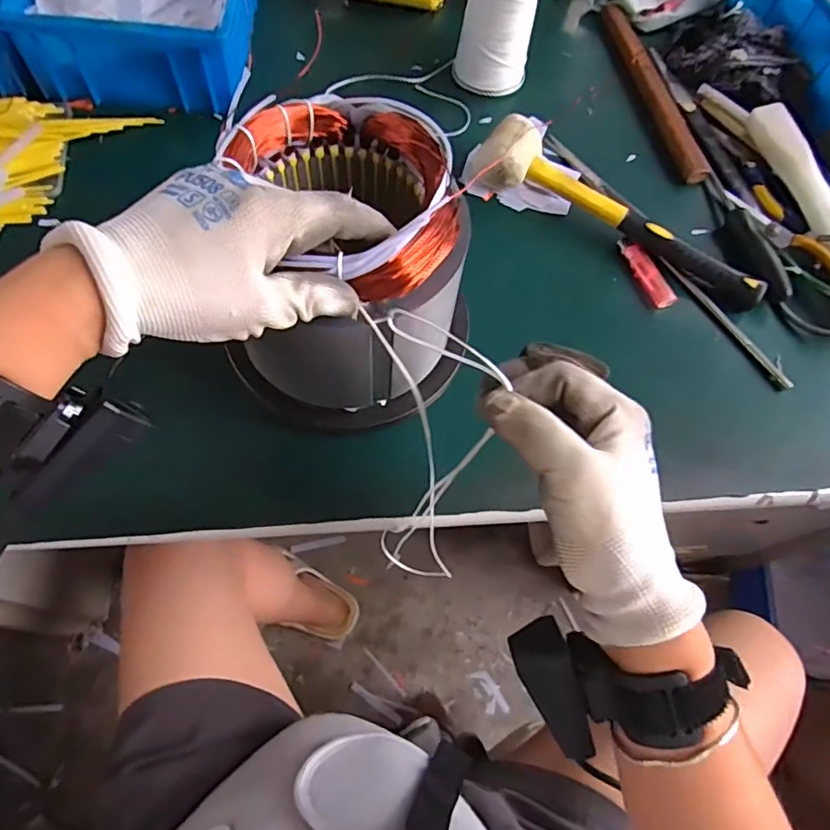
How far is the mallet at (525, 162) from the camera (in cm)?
51.2
